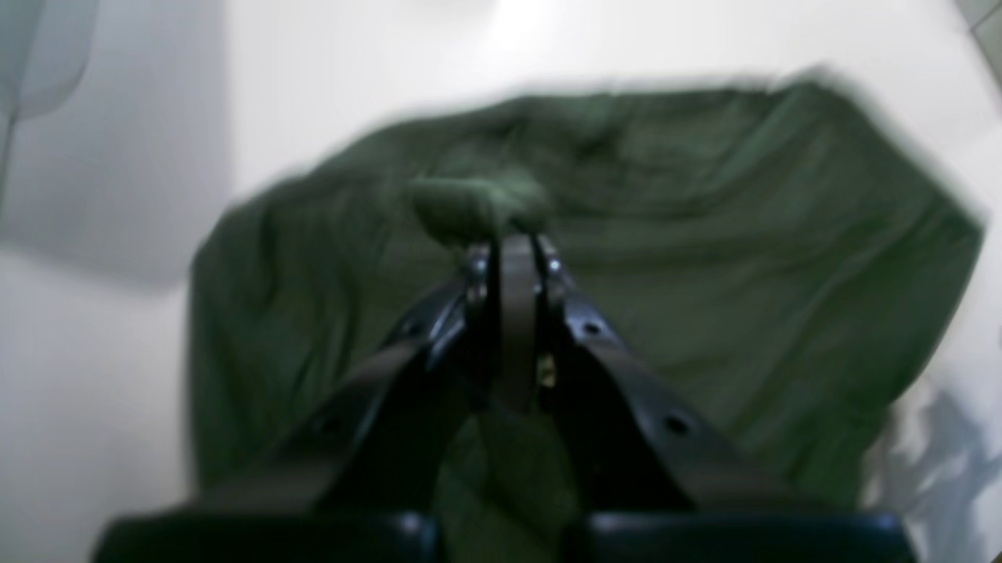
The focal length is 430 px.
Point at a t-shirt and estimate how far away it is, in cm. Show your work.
Position in the image: (704, 274)
Edge pixels: (193, 272), (962, 295)
Size in the image = √((962 − 193)² + (295 − 272)²) = 769 px
Real size ≈ 60.9 cm
Depth = focal length × real size ÷ size in the image = 430 × 60.9 ÷ 769 = 34.1 cm
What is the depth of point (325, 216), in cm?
29.1
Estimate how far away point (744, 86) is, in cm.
39.2
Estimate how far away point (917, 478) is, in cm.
32.4
